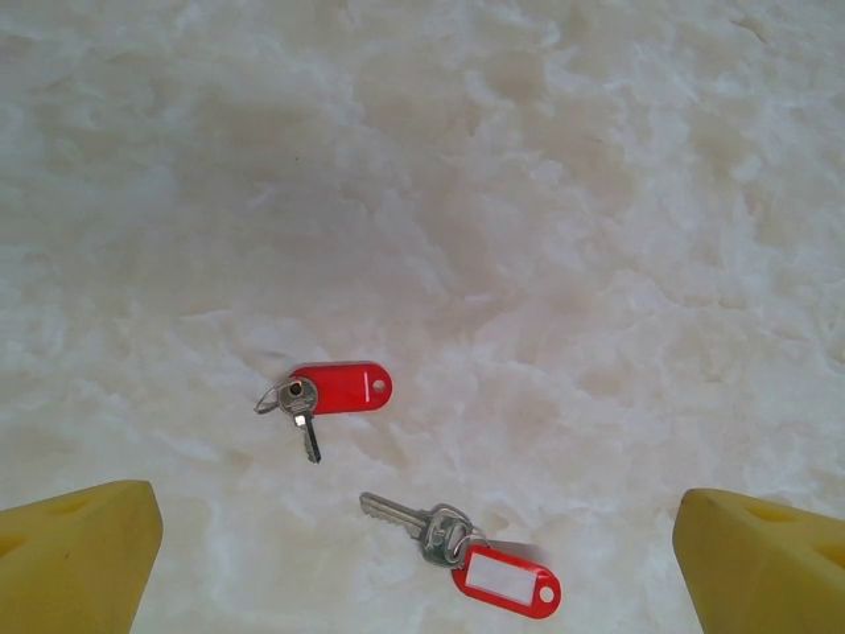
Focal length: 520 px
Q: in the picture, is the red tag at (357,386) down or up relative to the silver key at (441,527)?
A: up
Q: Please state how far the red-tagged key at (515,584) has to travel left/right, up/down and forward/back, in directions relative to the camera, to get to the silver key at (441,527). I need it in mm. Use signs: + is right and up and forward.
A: [-33, 23, 6]
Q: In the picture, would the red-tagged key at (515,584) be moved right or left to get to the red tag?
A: left
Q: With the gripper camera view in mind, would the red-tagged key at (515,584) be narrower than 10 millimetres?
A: No.
